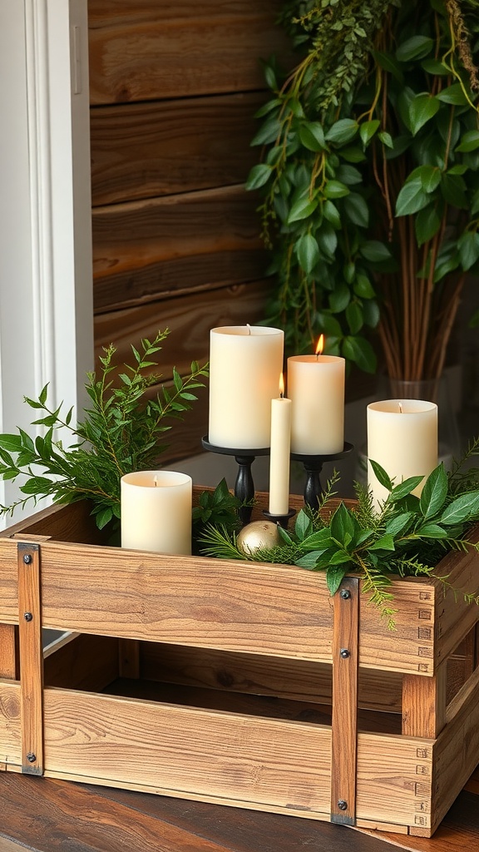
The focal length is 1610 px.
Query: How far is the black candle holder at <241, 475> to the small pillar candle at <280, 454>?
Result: 0.4 ft.
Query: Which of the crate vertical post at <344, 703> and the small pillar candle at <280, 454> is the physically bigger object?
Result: The crate vertical post.
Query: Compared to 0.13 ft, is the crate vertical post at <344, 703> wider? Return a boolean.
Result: False
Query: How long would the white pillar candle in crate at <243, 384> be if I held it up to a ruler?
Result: 0.4 ft.
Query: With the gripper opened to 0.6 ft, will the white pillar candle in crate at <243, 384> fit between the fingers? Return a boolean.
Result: True
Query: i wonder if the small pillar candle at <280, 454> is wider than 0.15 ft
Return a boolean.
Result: False
